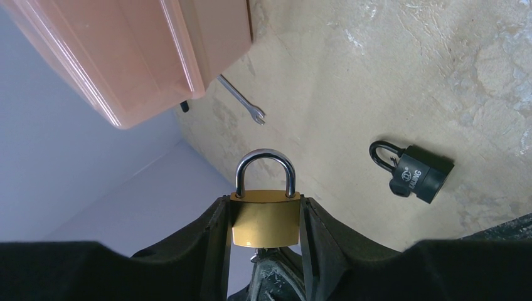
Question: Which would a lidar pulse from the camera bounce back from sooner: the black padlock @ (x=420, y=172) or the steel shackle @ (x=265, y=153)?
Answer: the steel shackle

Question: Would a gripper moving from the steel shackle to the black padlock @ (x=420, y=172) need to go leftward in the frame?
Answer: no

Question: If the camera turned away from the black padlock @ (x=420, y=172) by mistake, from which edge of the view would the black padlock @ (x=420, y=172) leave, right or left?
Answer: right

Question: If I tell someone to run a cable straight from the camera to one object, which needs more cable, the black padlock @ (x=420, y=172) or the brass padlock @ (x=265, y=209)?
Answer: the black padlock

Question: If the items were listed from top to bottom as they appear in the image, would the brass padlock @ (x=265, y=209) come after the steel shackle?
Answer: yes

